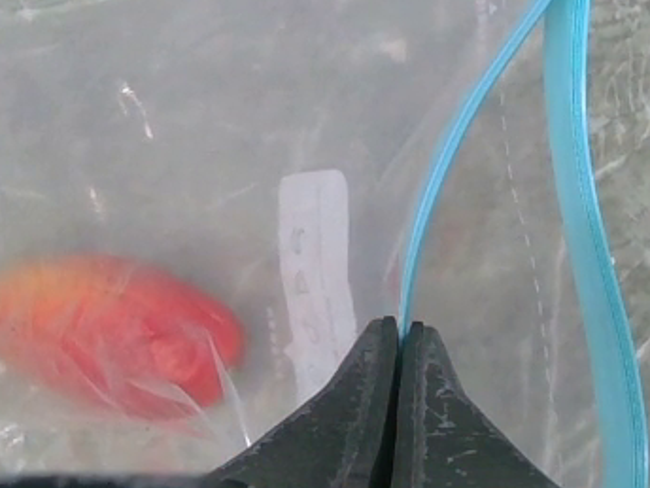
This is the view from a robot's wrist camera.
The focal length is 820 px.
How far back from the lens is pixel (297, 129)? (Unit: cm) Just the number. Answer: 36.6
the camera and pixel (55, 50) more than 70 cm apart? (Y/N) Answer: N
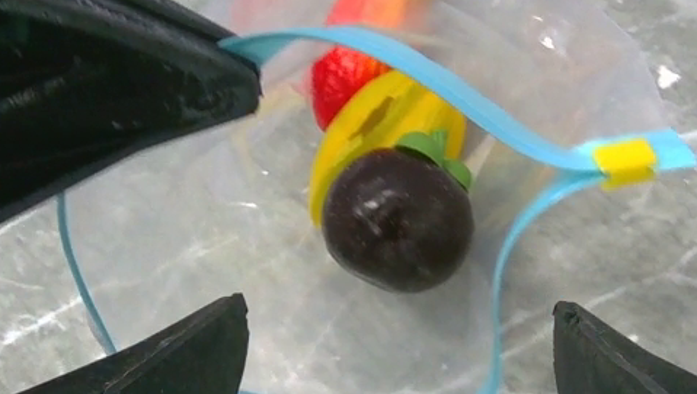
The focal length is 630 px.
How far back from the lens is pixel (540, 99)? (Unit: cm) Just the number. Answer: 33.9
the camera and pixel (476, 383) more than 60 cm apart? (Y/N) Answer: N
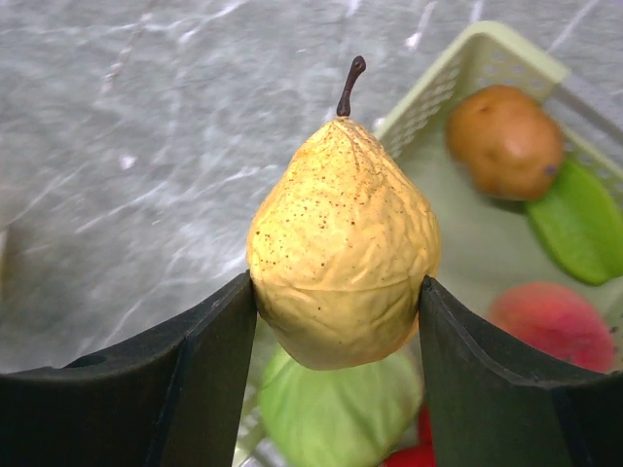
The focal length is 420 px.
How far back from the lens is pixel (513, 197)? (Unit: cm) Just the number. Answer: 25.5
the camera and pixel (599, 33) more than 20 cm apart? (Y/N) Answer: Y
